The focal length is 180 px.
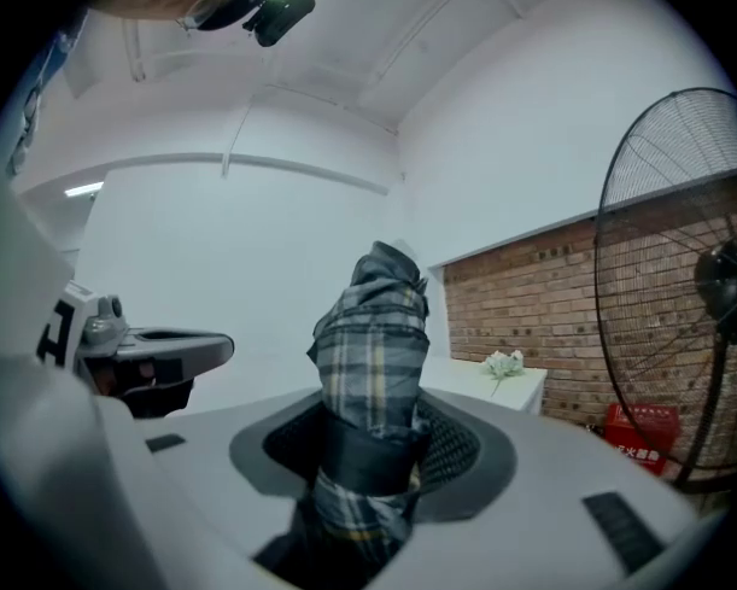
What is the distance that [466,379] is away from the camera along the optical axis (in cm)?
72.1

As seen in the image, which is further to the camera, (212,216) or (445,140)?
(445,140)

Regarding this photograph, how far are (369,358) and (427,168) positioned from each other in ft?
5.565

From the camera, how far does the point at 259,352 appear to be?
0.874 metres

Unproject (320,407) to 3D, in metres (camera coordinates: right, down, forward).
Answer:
(-0.025, 0.059, 0.086)

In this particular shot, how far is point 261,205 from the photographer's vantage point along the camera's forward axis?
3.242 ft

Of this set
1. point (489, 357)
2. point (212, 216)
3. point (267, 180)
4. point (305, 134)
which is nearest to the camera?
point (489, 357)

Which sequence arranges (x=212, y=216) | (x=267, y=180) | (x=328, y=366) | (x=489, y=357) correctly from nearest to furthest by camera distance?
(x=328, y=366)
(x=489, y=357)
(x=212, y=216)
(x=267, y=180)

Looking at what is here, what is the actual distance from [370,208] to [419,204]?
0.408 meters

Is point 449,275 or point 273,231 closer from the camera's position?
point 273,231

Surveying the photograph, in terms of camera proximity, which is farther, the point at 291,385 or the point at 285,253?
the point at 285,253

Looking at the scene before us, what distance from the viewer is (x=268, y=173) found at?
1.030 m

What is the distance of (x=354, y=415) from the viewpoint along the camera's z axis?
79 millimetres

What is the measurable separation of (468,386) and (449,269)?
94.8cm

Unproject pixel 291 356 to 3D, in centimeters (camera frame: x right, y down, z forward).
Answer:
(-43.5, 34.7, 95.0)

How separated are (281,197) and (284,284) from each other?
597 millimetres

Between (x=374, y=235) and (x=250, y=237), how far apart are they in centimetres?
86.9

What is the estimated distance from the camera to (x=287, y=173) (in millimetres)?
1098

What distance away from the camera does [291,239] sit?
105.7 cm

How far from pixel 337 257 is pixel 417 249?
622 millimetres

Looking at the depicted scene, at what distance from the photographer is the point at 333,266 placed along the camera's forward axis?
1169 millimetres

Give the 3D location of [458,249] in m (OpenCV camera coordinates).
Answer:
(0.594, -0.302, 1.111)

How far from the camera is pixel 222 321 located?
2.638 feet
